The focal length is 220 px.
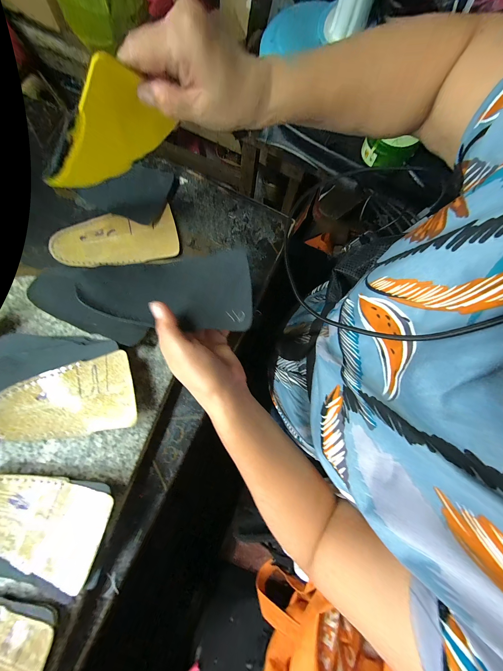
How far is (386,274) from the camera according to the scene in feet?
0.687

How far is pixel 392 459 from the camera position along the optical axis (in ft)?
0.575

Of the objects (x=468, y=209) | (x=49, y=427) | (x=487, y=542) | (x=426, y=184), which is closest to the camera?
(x=487, y=542)

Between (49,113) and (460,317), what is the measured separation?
138.0 cm

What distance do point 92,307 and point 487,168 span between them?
35.2cm

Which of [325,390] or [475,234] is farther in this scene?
[325,390]

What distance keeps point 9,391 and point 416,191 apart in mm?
758

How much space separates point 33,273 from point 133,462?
28.3 centimetres

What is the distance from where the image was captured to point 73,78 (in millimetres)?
826

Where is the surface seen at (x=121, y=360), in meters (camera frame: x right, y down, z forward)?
(-0.145, 0.028, 0.244)

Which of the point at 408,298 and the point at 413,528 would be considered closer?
the point at 413,528

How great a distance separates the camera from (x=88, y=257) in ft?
0.991

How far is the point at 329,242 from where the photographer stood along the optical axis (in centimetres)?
81.1

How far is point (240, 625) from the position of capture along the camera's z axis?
407 mm

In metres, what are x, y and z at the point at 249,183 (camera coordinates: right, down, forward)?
(-0.007, -0.539, 0.778)

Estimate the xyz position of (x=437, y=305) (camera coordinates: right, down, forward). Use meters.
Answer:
(0.150, -0.024, 0.176)

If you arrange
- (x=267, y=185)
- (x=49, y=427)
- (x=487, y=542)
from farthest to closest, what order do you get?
(x=267, y=185), (x=49, y=427), (x=487, y=542)

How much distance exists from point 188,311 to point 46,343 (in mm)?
176

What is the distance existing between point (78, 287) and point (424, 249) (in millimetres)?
310

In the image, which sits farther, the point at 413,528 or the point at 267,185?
the point at 267,185

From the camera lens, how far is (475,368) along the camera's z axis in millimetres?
140

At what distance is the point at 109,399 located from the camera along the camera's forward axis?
24.0cm

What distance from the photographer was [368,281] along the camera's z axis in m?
0.226
